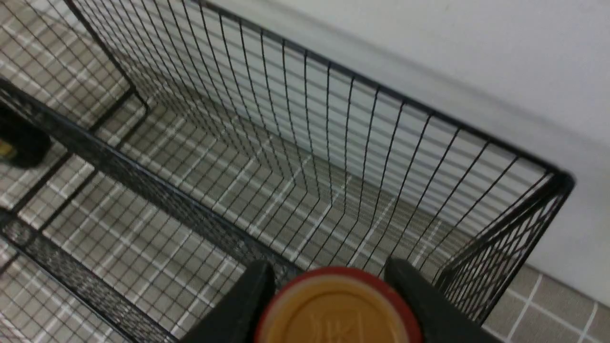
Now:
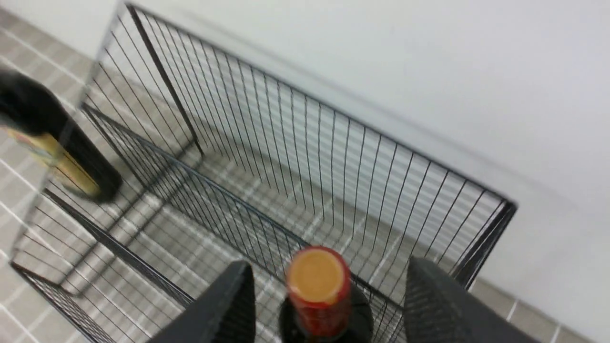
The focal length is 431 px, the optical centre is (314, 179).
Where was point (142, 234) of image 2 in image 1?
[73, 202]
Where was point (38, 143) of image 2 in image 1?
out of view
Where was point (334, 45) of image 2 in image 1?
out of view
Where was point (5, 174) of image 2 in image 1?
out of view
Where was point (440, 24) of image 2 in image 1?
out of view
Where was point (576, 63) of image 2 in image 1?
out of view
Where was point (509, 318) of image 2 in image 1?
[531, 297]
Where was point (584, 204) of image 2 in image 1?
out of view
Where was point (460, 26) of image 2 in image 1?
out of view
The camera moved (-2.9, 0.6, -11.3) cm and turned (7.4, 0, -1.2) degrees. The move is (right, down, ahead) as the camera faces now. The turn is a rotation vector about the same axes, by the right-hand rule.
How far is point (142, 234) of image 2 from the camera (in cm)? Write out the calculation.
Match in image 1: (73, 202)
Lens distortion: small
With the camera's turn undone = (73, 202) rotated by (-7.4, 0, 1.2) degrees = (68, 253)
Disparity in x = 68 - 142 = -74 px
Pixels from centre = 68 - 314 = -246 px
Depth = (focal length * move right - pixels from centre * move ahead) / disparity = (431 * (-2.9) - (-246) * (-11.3)) / (-74) = (-1249.9 - 2779.8) / (-74) = -4029.7 / (-74) = 54.5 cm
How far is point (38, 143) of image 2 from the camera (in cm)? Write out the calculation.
Match in image 1: out of view, so can't triangulate
Depth ≈ 44.8 cm
